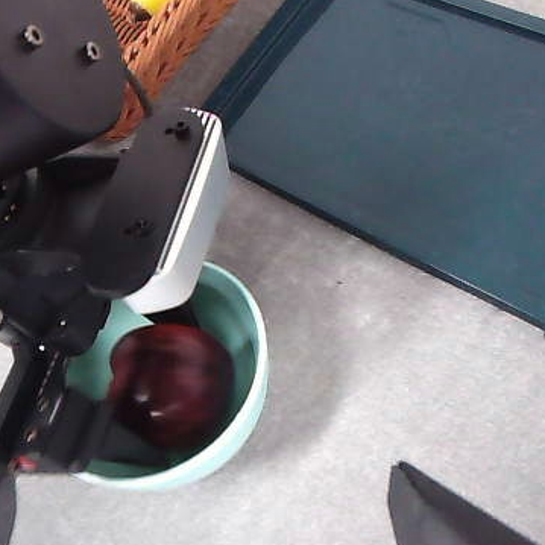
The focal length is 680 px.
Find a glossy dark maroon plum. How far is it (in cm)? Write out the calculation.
Pixel: (170, 386)
Edge pixels: (166, 448), (175, 325)
Apparent size = sqrt((175 - 166)^2 + (448 - 325)^2) = 123 px
Physical size: about 5.7 cm
Depth = focal length * physical size / apparent size = 680 * 5.7 / 123 = 31.5 cm
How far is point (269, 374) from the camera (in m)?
0.362
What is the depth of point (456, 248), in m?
0.356
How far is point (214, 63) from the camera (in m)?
0.456
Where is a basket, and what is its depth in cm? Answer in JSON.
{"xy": [157, 44], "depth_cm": 39.3}
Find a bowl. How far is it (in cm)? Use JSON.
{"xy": [225, 308], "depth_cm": 33.8}
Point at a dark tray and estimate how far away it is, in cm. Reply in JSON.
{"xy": [488, 141], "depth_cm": 37.4}
